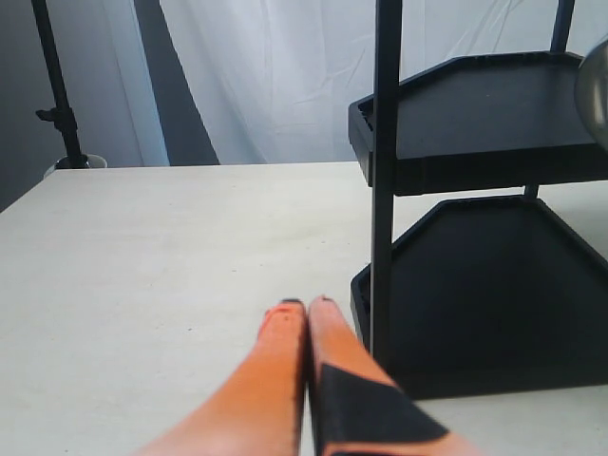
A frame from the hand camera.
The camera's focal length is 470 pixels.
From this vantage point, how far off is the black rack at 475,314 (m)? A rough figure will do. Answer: 0.39 m
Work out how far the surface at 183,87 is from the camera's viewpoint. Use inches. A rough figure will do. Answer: 37 in
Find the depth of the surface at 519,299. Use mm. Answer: 402 mm
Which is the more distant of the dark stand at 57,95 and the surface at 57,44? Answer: The surface at 57,44
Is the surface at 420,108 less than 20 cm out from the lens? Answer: Nope
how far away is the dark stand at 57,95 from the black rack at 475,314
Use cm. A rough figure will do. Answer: 72 cm
